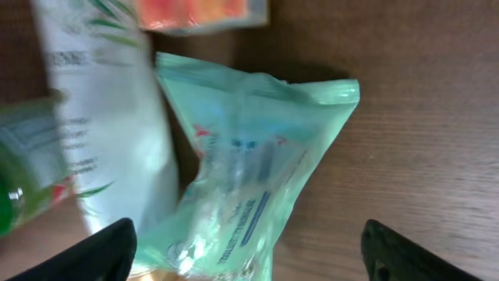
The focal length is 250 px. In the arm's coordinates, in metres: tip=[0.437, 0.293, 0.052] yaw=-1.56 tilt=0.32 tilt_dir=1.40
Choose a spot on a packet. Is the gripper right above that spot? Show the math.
Packet: at (262, 123)
Going straight down, the gripper lands at: (254, 215)
Gap right in the picture ≈ -0.001 m
Gap up in the picture ≈ 0.036 m
Picture right, in the arm's axes = (cos(yaw), sin(yaw)) = (cos(-1.56), sin(-1.56)) = (0.011, -1.000)
Picture up, in the arm's axes = (-sin(yaw), cos(yaw)) = (1.000, 0.011)
Move = gap right × picture right + gap up × picture up = -0.001 × (0.011, -1.000) + 0.036 × (1.000, 0.011) = (0.036, 0.001) m
Target = tip + move = (0.437, 0.293) + (0.036, 0.001) = (0.473, 0.294) m
Length of the move = √(0.036² + 0.001²) = 0.036 m
Lined up (within 0.02 m)? 0.036 ≥ 0.02, so no
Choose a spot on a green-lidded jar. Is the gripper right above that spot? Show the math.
Green-lidded jar: at (35, 182)
Going straight down, the gripper lands at: (254, 215)
Gap right in the picture ≈ -0.120 m
Gap up in the picture ≈ -0.004 m
Picture right, in the arm's axes = (cos(yaw), sin(yaw)) = (cos(-1.56), sin(-1.56)) = (0.011, -1.000)
Picture up, in the arm's axes = (-sin(yaw), cos(yaw)) = (1.000, 0.011)
Move = gap right × picture right + gap up × picture up = -0.120 × (0.011, -1.000) + (-0.004) × (1.000, 0.011) = (-0.005, 0.120) m
Target = tip + move = (0.437, 0.293) + (-0.005, 0.120) = (0.432, 0.413) m
Length of the move = √((-0.005)² + 0.120²) = 0.120 m
Lined up (within 0.02 m)? 0.120 ≥ 0.02, so no
